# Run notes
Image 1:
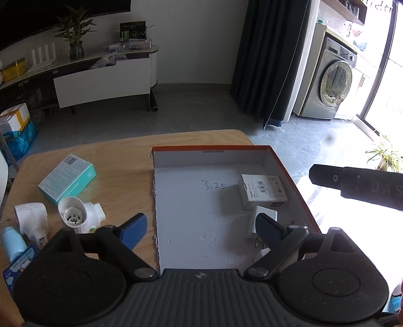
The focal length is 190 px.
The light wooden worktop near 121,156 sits thirty-seven centimetres from the camera.
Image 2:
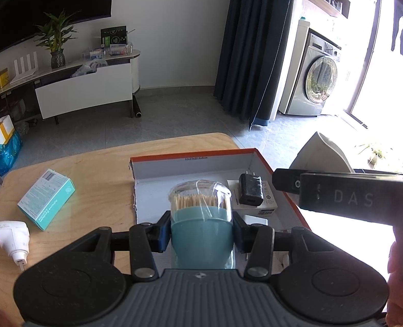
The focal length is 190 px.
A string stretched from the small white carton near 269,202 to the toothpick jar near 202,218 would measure twenty centimetres.
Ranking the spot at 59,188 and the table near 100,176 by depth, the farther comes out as the table near 100,176.
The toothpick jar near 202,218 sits eleven centimetres from the camera.
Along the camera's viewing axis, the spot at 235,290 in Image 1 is five centimetres out.
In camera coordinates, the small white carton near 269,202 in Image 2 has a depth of twenty-eight centimetres.
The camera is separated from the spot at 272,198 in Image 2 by twenty-nine centimetres.
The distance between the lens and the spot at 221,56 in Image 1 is one hundred forty-seven centimetres.
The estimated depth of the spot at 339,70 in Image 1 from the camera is one hundred twenty-five centimetres.
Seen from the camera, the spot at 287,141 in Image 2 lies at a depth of one hundred twenty-four centimetres.
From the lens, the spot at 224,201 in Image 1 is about thirty-one centimetres away.
